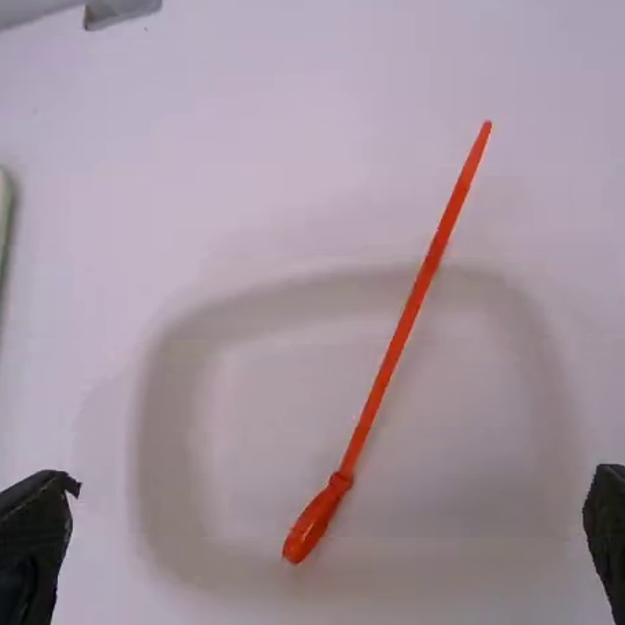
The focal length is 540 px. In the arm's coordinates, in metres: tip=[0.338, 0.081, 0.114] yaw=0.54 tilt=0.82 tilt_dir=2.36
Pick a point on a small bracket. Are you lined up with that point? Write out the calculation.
Small bracket: pixel (121, 7)
Spot straight below the gripper: (423, 492)
Error right in the picture ~ -0.203 m
Error up in the picture ~ 0.342 m
Picture right, in the arm's axes = (cos(yaw), sin(yaw)) = (cos(0.54), sin(0.54)) = (0.858, 0.514)
Picture up, in the arm's axes = (-sin(yaw), cos(yaw)) = (-0.514, 0.858)
Move = error right * picture right + error up * picture up = -0.203 * (0.858, 0.514) + 0.342 * (-0.514, 0.858) = (-0.350, 0.189) m
Target = tip + move = (0.338, 0.081) + (-0.350, 0.189) = (-0.012, 0.270) m
Distance to move = sqrt((-0.350)**2 + 0.189**2) = 0.398 m
Lined up (within 0.02 m)? 0.398 >= 0.02, so no
